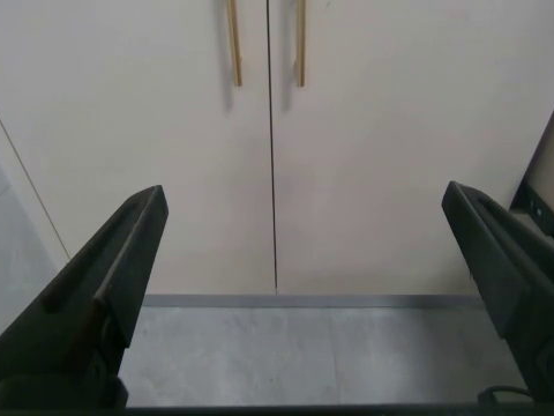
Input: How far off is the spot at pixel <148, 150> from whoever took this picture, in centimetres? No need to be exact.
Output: 57 centimetres
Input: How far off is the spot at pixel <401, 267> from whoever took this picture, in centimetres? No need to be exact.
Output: 75 centimetres
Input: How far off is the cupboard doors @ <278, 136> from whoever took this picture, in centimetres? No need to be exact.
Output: 55 centimetres
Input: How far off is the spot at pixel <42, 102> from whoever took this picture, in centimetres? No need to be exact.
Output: 52 centimetres
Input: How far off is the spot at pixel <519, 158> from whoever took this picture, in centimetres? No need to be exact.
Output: 58 centimetres
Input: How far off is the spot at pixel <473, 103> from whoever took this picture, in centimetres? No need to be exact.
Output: 52 centimetres
